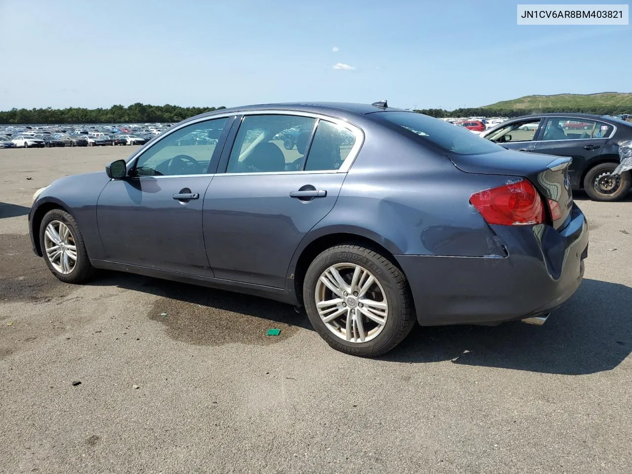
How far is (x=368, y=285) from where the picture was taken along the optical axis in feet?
11.3

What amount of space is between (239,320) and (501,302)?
2.11m

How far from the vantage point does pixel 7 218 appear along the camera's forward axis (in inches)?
357

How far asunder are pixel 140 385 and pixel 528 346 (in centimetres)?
258

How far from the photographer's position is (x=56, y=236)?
5232 millimetres

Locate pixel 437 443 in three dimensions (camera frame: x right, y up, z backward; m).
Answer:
(0.60, -1.02, -2.61)

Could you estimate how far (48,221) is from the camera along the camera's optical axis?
526cm

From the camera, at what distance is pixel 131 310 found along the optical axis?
15.0 ft

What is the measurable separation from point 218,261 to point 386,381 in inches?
63.7

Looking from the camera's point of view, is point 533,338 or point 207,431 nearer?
point 207,431

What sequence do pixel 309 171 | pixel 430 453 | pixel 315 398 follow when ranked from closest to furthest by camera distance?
pixel 430 453 < pixel 315 398 < pixel 309 171

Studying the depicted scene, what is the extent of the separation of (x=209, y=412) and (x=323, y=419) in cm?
65

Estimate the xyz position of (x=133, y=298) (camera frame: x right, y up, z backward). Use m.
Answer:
(-1.68, -0.57, -4.88)

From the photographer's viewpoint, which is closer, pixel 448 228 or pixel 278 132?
pixel 448 228

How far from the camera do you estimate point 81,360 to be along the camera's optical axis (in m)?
3.61

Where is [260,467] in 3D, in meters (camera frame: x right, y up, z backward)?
(-0.26, -1.08, -2.47)

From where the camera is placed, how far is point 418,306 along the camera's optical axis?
3.31 meters

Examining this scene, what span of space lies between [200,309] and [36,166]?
70.2ft

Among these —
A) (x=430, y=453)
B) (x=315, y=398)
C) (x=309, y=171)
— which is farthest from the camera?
(x=309, y=171)

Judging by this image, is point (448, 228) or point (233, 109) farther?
point (233, 109)

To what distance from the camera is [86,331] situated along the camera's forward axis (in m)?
4.11

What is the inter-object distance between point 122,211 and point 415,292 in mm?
2703

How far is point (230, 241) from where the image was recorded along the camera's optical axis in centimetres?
397
